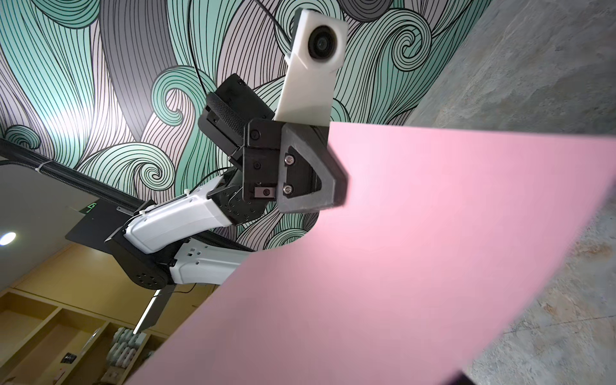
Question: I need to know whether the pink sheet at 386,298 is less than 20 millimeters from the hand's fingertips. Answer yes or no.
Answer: no

